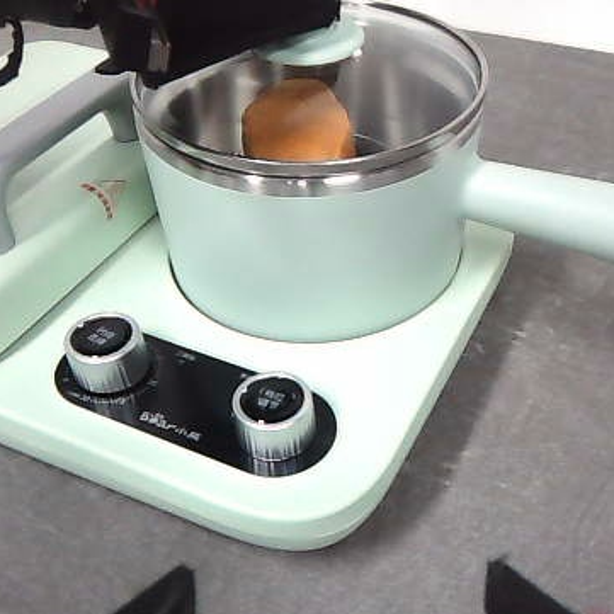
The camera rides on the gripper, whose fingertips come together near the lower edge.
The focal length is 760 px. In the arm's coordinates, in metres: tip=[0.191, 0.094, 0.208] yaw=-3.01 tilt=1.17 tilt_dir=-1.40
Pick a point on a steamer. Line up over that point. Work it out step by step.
Steamer: at (305, 240)
Where the gripper would land: below the image
Offset right in the image ≈ -0.018 m
Offset up in the image ≈ 0.205 m
Image right, in the arm's axes = (cos(yaw), sin(yaw)) = (cos(-3.01), sin(-3.01)) = (-0.991, -0.131)
Image up, in the arm's axes = (-sin(yaw), cos(yaw)) = (0.131, -0.991)
Move = offset right × image right + offset up × image up = -0.018 × (-0.991, -0.131) + 0.205 × (0.131, -0.991) = (0.045, -0.201) m
Target = tip + move = (0.191, 0.094) + (0.045, -0.201) = (0.236, -0.107) m
Length of the move = √(0.045² + (-0.201)²) = 0.206 m
Lined up already (within 0.02 m)? 0.206 ≥ 0.02, so no
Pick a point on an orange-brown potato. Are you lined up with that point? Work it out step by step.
Orange-brown potato: at (298, 123)
Where the gripper would land: below the image
Offset right in the image ≈ -0.020 m
Offset up in the image ≈ 0.258 m
Image right, in the arm's axes = (cos(yaw), sin(yaw)) = (cos(-3.01), sin(-3.01)) = (-0.991, -0.131)
Image up, in the arm's axes = (-sin(yaw), cos(yaw)) = (0.131, -0.991)
Move = offset right × image right + offset up × image up = -0.020 × (-0.991, -0.131) + 0.258 × (0.131, -0.991) = (0.054, -0.253) m
Target = tip + move = (0.191, 0.094) + (0.054, -0.253) = (0.245, -0.159) m
Length of the move = √(0.054² + (-0.253)²) = 0.259 m
Lined up (within 0.02 m)? 0.259 ≥ 0.02, so no
